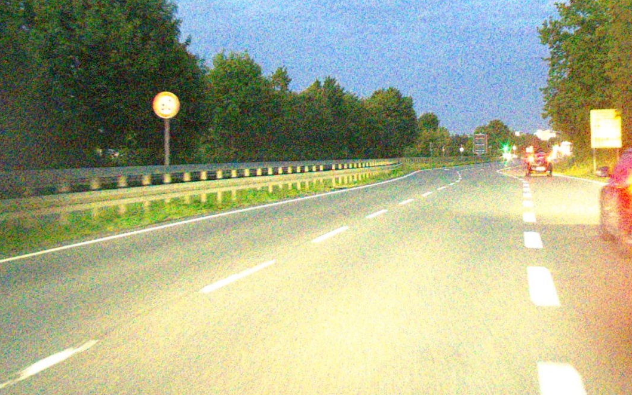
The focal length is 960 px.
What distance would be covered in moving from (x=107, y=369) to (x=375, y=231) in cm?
1169

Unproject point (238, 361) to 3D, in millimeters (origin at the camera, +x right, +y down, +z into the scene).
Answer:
(-555, 1128, 7158)

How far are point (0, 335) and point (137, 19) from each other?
161 ft

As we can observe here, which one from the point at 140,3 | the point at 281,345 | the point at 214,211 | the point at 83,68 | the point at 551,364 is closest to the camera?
the point at 551,364

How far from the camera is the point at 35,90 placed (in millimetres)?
48102

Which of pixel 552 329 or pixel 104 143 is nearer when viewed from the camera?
pixel 552 329

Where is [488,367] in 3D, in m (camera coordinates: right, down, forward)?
(1.23, 1.15, 6.86)

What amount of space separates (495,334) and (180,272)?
17.5 feet

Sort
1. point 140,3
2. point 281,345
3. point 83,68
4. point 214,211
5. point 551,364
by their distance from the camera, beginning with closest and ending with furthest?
1. point 551,364
2. point 281,345
3. point 214,211
4. point 140,3
5. point 83,68

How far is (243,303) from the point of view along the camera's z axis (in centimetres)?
973

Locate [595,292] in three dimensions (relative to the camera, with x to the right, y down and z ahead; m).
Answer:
(3.05, 1.00, 10.42)

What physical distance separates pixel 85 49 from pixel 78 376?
5062cm

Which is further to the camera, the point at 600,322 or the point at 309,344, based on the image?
the point at 600,322

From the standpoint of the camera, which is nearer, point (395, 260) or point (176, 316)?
point (176, 316)

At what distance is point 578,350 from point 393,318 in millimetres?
2012

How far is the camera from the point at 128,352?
24.7 ft

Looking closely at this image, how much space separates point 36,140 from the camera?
5821 centimetres

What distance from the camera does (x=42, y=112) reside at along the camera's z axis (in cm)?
5416

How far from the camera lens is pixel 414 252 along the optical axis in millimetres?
14655

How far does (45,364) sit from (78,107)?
1987 inches

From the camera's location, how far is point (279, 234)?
17772 mm

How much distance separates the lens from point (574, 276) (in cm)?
1172

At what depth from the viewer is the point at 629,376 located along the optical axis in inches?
259
